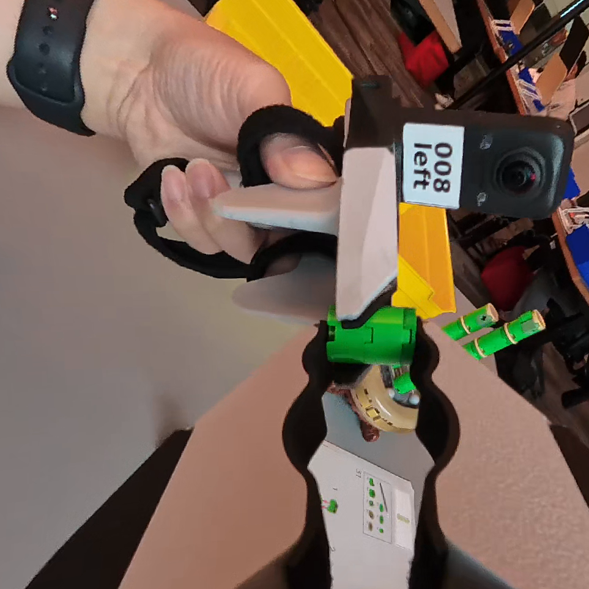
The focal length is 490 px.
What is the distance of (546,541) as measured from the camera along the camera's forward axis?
62 millimetres

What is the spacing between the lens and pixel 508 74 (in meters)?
3.36

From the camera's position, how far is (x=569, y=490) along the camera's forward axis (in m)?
0.07

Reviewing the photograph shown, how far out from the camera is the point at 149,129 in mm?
241

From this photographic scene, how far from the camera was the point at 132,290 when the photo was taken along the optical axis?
34.8cm

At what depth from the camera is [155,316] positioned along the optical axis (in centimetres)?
35.0

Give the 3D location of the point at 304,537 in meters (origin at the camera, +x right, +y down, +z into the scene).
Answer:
(0.002, 0.037, 0.069)

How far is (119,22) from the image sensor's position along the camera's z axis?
0.24 metres

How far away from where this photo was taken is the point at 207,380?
1.144 feet

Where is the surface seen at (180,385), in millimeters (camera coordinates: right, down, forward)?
(-69, 64, 332)

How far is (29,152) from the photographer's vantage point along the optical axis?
351 millimetres
